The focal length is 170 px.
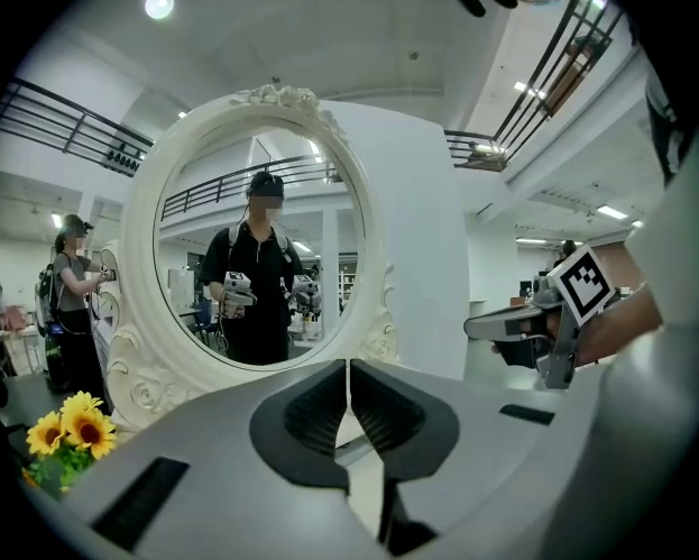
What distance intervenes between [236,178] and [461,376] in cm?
518.1

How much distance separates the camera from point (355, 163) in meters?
0.399

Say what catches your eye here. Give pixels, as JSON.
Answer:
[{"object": "mirror", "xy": [257, 230]}]

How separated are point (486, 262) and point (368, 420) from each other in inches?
173.63

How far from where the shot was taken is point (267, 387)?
6.9 cm

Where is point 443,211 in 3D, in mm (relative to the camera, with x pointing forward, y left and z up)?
(715, -448, 325)

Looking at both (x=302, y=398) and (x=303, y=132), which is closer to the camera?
(x=302, y=398)

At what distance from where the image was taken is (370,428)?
84mm

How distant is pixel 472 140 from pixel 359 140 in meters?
3.340

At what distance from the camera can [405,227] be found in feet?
2.368

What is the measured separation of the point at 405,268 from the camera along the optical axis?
2.363 ft

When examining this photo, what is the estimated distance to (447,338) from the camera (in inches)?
27.55

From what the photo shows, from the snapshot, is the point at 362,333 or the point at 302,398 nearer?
the point at 302,398

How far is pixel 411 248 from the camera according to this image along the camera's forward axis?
0.721 meters

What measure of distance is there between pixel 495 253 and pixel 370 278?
14.362 ft

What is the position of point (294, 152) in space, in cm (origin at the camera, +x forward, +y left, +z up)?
(342.7, 132.7, 311.3)

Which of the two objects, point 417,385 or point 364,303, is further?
point 364,303

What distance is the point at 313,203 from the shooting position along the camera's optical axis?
2.906m
